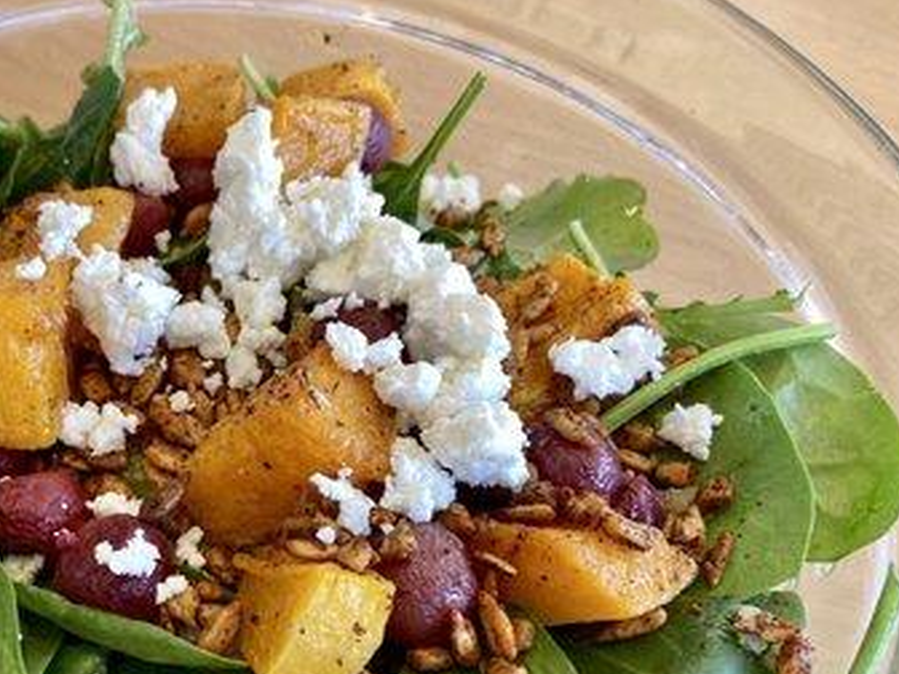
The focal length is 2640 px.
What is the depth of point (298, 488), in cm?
39.0
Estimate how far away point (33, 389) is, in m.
0.398
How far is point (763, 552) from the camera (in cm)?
39.3
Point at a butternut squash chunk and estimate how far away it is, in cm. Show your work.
Position in the image: (584, 573)
Endpoints: (474, 546), (688, 584)
Span in pixels = √((688 - 474)² + (584 - 546)²) = 217 px
Actual span ≈ 3.2 cm
Distance = focal length × actual span / span in pixels = 2640 × 3.2 / 217 = 38.9 cm
